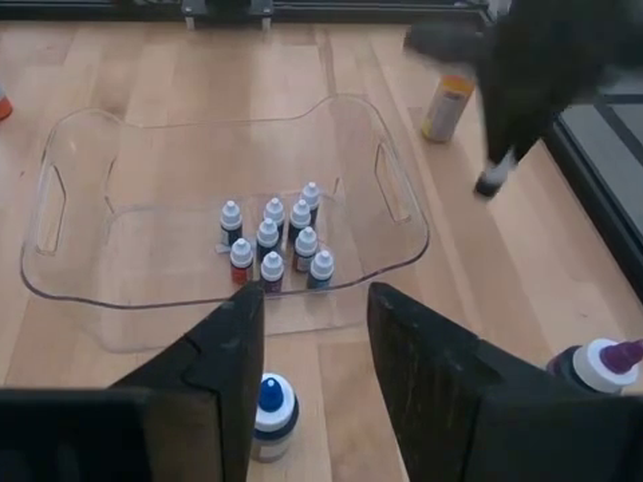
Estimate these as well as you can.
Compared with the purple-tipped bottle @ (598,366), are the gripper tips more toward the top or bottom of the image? top
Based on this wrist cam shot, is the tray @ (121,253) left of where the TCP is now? yes
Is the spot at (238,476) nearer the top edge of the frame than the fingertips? no
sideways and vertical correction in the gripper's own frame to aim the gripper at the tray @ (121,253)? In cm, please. 14.6 cm to the left and 9.0 cm down
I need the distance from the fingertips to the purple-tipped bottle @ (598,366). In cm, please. 23.7 cm
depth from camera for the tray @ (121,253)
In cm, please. 38.8 cm
